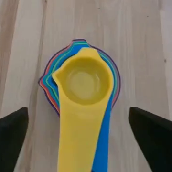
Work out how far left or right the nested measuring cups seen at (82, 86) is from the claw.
right: 0.3 in
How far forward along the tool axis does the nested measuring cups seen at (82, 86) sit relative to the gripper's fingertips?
approximately 2.0 in
